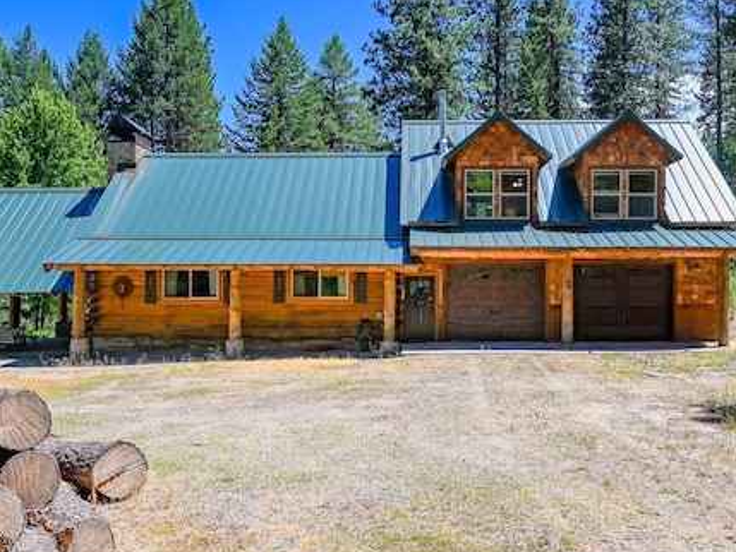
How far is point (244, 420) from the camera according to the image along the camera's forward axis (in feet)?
31.3

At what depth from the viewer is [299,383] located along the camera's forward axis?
13.0 meters

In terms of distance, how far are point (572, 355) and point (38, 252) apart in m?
14.4

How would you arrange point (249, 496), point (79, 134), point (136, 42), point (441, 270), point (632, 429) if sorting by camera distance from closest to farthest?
point (249, 496), point (632, 429), point (441, 270), point (79, 134), point (136, 42)

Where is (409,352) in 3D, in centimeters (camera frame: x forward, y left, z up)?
(1684, -97, -185)

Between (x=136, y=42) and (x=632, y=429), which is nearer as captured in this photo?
(x=632, y=429)

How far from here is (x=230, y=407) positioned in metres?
10.6

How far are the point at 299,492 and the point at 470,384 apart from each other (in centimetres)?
665

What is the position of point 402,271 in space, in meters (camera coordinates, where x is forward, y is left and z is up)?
(17.57, -0.85, 0.12)

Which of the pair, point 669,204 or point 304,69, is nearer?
point 669,204

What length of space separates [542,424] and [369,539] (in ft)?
14.6

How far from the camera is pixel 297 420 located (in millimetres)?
9516

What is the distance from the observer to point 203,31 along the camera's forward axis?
41314mm

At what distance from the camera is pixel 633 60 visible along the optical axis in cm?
3443

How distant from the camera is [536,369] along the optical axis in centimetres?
1423

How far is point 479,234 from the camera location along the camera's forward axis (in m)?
18.0

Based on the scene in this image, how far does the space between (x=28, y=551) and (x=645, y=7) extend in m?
37.2

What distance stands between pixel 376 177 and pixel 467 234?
13.2ft

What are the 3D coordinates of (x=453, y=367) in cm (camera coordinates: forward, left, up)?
(1468, -177, -192)

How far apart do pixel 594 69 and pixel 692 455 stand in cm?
3126

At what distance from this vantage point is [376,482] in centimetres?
672

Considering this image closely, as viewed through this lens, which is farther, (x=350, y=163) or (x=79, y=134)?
(x=79, y=134)

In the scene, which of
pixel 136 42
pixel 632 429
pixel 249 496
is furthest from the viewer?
pixel 136 42
